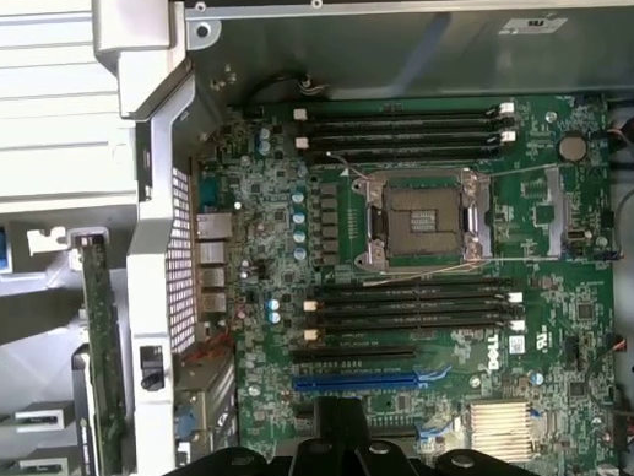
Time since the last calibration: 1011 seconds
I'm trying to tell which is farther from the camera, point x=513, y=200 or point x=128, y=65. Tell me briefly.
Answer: Point x=513, y=200.
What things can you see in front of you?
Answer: I can see a green circuit board with a processor socket, black slots, a blue slot, a heatsink and a round battery, inside a metal case.
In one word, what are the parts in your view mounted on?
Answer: Motherboard
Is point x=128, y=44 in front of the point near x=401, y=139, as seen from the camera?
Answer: Yes
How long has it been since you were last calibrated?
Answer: 1011 seconds
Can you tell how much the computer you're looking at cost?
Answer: No, I can't tell its price.
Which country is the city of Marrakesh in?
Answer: Morocco
